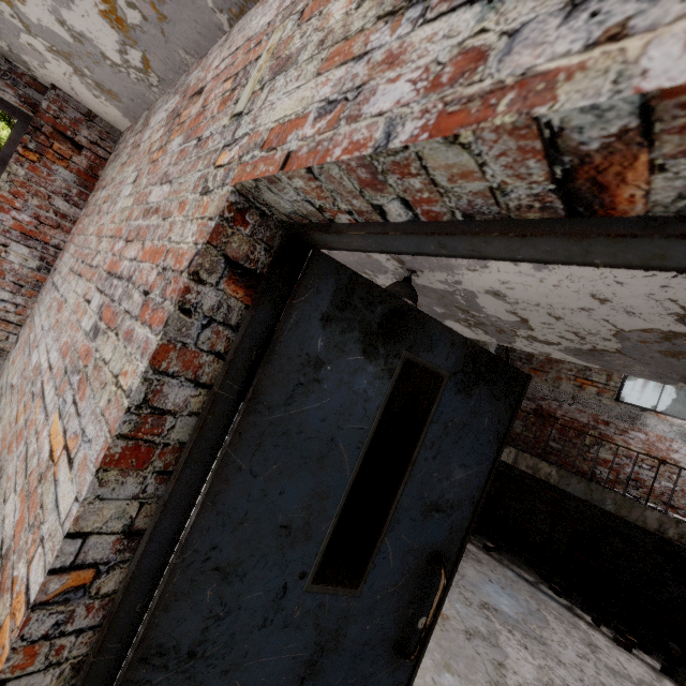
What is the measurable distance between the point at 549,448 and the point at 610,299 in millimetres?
6442

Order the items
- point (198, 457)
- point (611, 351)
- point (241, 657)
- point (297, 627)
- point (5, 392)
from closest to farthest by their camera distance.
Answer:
point (198, 457), point (241, 657), point (297, 627), point (5, 392), point (611, 351)

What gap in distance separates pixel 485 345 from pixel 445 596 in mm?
4632

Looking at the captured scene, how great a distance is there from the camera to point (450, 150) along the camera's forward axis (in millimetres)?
505

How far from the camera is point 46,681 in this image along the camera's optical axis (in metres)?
0.93

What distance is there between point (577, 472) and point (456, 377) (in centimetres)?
803

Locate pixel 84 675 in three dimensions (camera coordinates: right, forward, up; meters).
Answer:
(-0.73, 0.97, -0.94)

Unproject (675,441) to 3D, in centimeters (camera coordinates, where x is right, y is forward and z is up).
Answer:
(644, 663, -190)

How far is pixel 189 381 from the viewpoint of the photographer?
3.29 ft

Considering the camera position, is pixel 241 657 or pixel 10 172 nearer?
pixel 241 657

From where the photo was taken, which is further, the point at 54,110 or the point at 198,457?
the point at 54,110

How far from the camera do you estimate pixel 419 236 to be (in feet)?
2.42

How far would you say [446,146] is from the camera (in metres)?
0.50

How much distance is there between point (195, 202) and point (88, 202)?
3187 millimetres

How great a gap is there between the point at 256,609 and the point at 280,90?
5.34 feet

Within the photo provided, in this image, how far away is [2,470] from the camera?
1662 millimetres

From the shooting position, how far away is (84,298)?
1.81 metres

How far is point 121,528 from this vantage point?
38.3 inches

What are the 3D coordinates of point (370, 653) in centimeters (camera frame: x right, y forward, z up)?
(11, 138, -124)

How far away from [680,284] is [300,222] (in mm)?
2549

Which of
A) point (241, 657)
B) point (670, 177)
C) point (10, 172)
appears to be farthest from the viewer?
point (10, 172)

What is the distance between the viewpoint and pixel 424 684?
2494 mm

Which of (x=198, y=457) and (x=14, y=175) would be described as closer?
(x=198, y=457)
